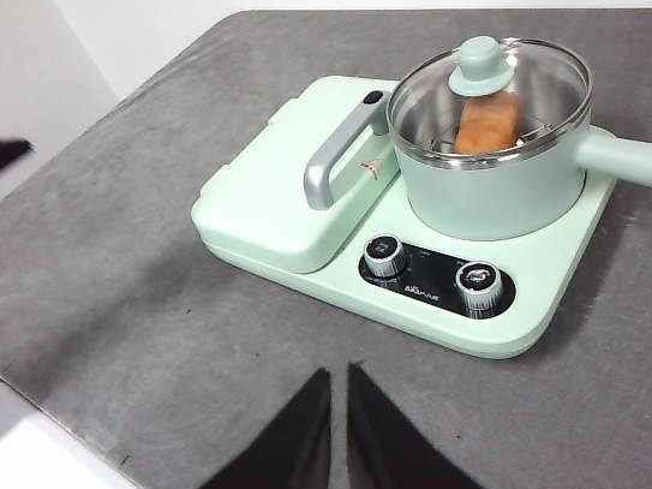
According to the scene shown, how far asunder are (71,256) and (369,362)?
44.3 cm

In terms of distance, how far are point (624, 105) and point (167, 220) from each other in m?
0.548

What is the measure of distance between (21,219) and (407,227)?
1.987 ft

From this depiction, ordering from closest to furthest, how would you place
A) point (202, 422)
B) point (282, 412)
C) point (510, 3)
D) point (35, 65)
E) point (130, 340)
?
point (282, 412) < point (202, 422) < point (130, 340) < point (510, 3) < point (35, 65)

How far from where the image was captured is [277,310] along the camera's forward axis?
0.536 m

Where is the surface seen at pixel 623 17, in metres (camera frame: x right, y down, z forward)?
(0.381, -0.290, 0.693)

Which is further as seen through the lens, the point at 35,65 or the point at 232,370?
the point at 35,65

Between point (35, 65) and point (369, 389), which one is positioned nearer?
point (369, 389)

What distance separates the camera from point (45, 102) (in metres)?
1.425

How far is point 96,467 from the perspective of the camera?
47.7 cm

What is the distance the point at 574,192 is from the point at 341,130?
0.207 metres

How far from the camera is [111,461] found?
0.477m

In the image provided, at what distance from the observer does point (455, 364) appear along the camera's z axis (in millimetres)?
439

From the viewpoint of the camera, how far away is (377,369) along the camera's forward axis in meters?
0.458

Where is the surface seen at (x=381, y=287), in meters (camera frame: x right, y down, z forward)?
(0.046, 0.036, 0.449)

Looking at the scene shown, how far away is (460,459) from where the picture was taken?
15.28 inches

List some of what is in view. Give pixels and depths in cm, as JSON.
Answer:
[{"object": "lid", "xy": [489, 83], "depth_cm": 41.2}, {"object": "potato", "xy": [486, 123], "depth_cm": 42.9}, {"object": "small steamer", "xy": [483, 179], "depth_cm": 40.1}, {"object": "table", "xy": [123, 281], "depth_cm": 63.9}]

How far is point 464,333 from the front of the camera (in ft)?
1.305
